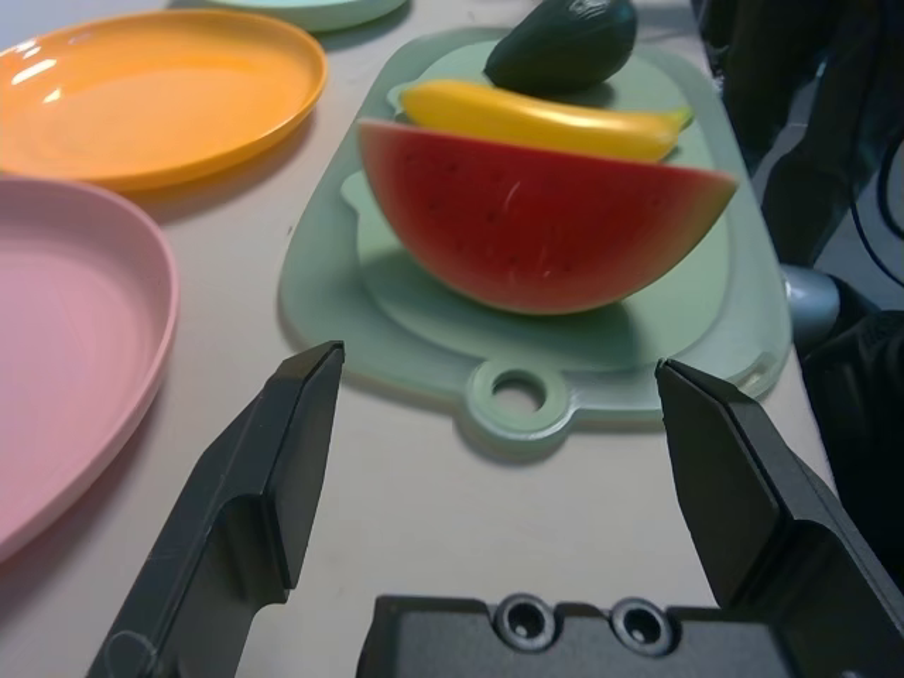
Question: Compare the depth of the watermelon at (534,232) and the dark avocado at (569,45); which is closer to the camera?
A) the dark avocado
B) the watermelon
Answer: B)

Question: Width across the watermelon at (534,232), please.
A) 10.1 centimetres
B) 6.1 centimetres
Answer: B)

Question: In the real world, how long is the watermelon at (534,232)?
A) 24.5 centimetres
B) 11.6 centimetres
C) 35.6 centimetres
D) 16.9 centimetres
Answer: B)

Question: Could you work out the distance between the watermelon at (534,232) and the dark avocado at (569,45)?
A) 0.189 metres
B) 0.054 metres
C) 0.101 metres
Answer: A)

